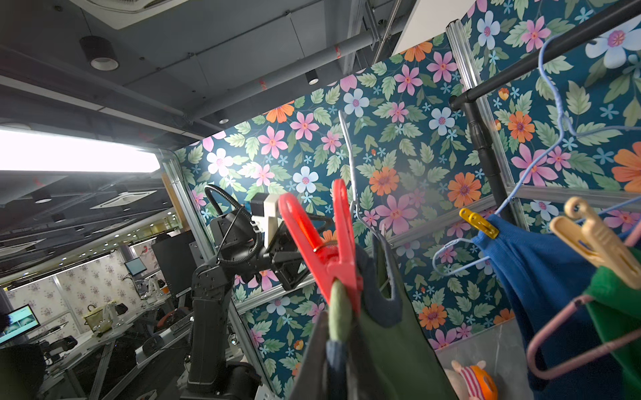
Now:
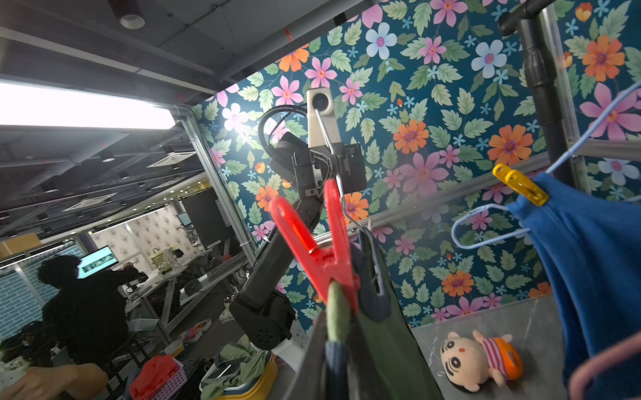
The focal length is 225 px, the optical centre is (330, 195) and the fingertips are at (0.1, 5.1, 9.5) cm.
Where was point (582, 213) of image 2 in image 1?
[522, 243]
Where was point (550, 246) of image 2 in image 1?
[505, 269]
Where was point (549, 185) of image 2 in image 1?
[498, 223]
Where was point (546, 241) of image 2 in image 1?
[501, 266]
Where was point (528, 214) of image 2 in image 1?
[487, 245]
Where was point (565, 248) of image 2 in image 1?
[515, 271]
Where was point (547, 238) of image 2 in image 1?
[502, 263]
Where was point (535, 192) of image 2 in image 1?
[490, 228]
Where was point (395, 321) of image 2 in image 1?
[407, 327]
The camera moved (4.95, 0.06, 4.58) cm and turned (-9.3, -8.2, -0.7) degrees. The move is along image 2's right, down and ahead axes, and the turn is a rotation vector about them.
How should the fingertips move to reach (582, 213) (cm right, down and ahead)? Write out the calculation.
In image 1: (522, 243)
Lens distortion: small
Corrected for the turn = (522, 243) rotated by (9.3, 8.2, 0.7) degrees = (579, 213)
Disparity in x = 579 − 582 = -3 px, too small to triangulate
Depth ≈ 20.8 cm
Right of the camera = (x − centre x) × depth / focal length = (582 − 330) × 20.8 / 225 = 23.3 cm
Down from the camera = (y − centre y) × depth / focal length = (213 − 195) × 20.8 / 225 = 1.7 cm
From the fingertips = (right, down, depth) − fingertips = (23.3, 1.7, 20.8) − (0.1, 5.1, 9.5) = (23.2, -3.4, 11.3) cm
Would the fingertips close on that exact spot? no
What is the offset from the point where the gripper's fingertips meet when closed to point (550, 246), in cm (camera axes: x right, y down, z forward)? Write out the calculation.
In image 1: (505, 269)
Lens distortion: small
Corrected for the turn = (505, 269) rotated by (9.3, 8.2, 0.7) degrees = (553, 240)
Disparity in y = 240 − 246 = -6 px, too small to triangulate
Depth ≈ 22.1 cm
Right of the camera ≈ 21.6 cm
Down from the camera ≈ 4.7 cm
From the fingertips = (right, down, depth) − fingertips = (21.6, 4.7, 22.1) − (0.1, 5.1, 9.5) = (21.5, -0.4, 12.6) cm
Would the fingertips close on that exact spot? no
